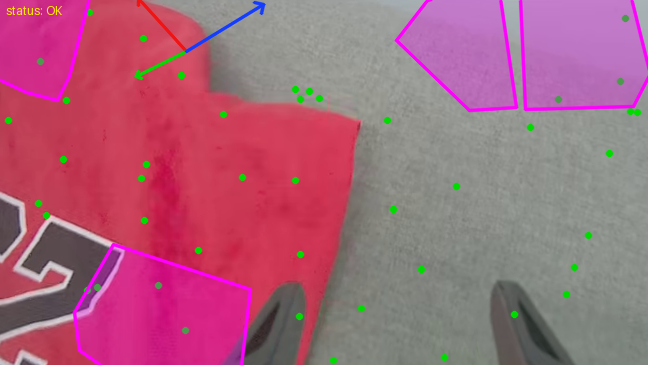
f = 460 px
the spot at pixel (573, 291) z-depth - 195 millimetres
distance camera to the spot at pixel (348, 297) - 209 millimetres
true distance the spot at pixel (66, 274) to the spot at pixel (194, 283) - 64 millimetres
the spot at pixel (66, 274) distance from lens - 230 millimetres
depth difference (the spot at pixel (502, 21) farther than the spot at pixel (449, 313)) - 227 millimetres
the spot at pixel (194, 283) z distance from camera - 216 millimetres
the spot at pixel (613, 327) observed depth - 184 millimetres
